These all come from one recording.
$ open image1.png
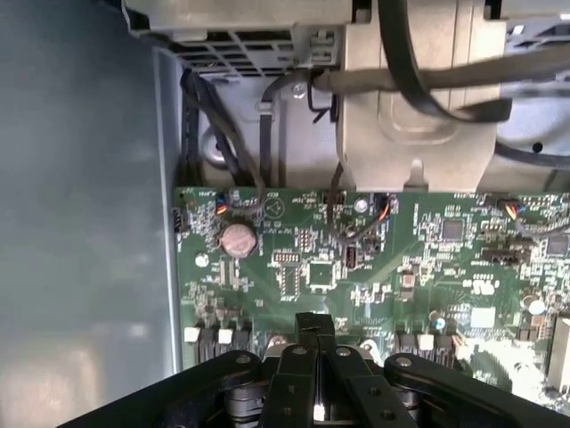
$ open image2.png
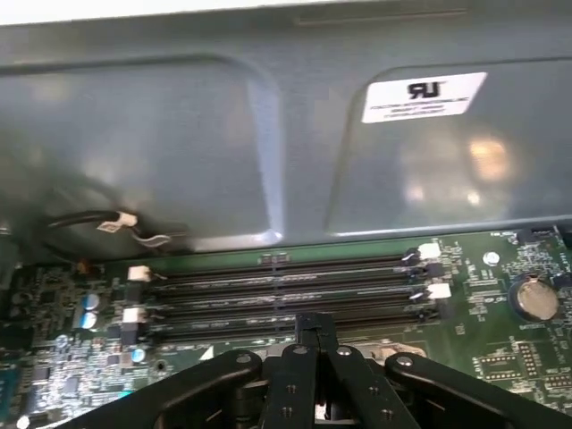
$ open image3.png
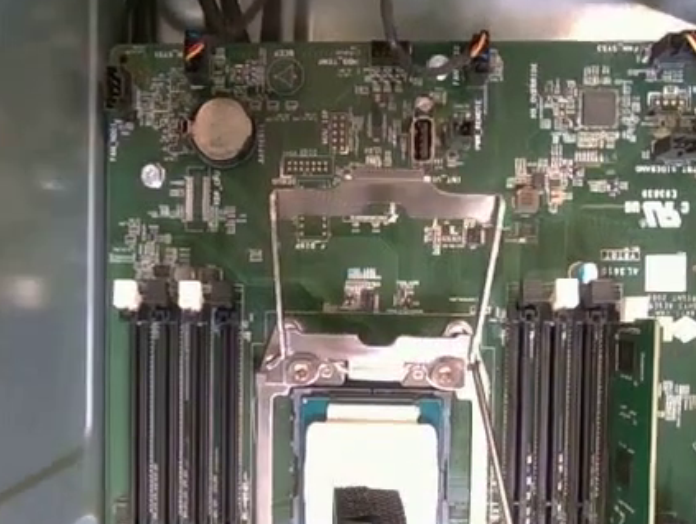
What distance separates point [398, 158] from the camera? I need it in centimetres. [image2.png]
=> I'd say 12.3 cm.
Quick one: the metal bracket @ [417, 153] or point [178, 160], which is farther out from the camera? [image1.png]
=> That's point [178, 160].
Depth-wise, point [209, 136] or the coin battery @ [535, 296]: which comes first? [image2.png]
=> Point [209, 136] is closest.
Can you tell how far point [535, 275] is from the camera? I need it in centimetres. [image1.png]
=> The camera is 20.0 cm from point [535, 275].
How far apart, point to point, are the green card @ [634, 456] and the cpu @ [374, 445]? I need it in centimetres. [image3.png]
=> I'd say 7.7 cm.
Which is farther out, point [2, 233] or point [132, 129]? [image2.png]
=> Point [2, 233] is the more distant one.
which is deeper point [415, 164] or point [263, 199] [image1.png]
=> It would be point [263, 199].
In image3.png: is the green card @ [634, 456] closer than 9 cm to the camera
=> no
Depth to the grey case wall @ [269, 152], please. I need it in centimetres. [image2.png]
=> Approximately 11.6 cm.
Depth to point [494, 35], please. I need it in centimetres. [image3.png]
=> About 23.4 cm.
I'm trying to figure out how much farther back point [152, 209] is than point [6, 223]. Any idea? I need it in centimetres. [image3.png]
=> Roughly 5.8 cm.
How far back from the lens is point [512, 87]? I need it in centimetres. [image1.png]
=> Roughly 19.7 cm from the viewpoint.
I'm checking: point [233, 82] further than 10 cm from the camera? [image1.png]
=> yes
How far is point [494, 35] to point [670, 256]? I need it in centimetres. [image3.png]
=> approx 9.5 cm
